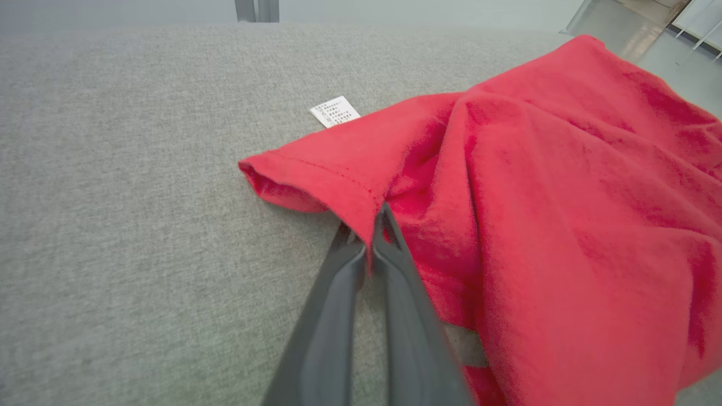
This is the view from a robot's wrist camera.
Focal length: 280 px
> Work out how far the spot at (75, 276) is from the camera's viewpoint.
It's roughly 97 millimeters from the lens.
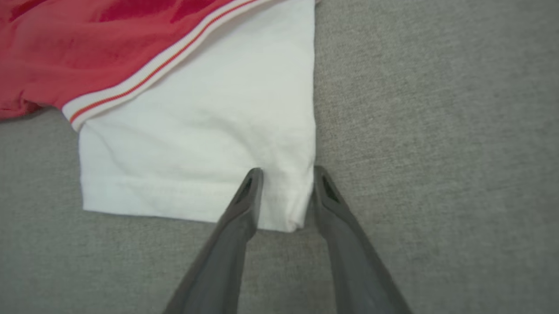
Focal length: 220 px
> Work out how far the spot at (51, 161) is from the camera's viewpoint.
It's roughly 136 millimeters from the lens.
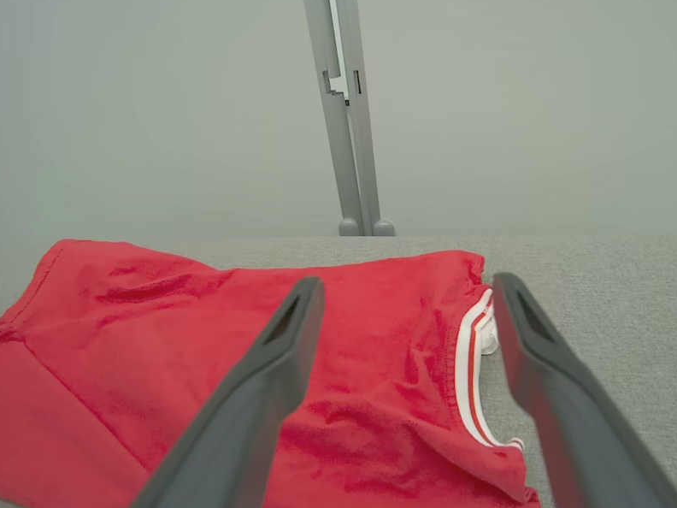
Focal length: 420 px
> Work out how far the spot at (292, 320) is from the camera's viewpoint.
It's roughly 93 millimeters from the lens.
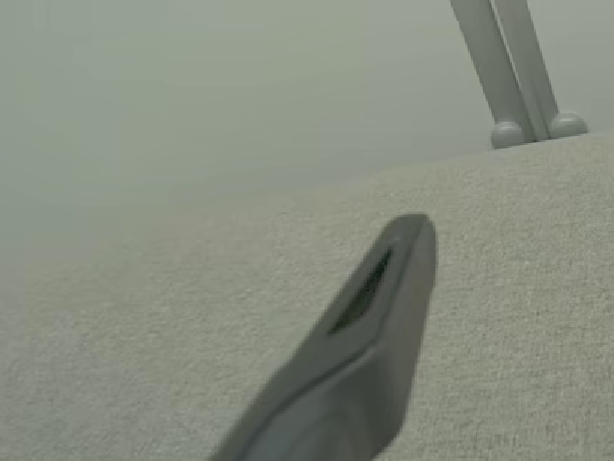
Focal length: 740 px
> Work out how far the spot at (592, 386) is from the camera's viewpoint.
It's roughly 266 millimeters from the lens.
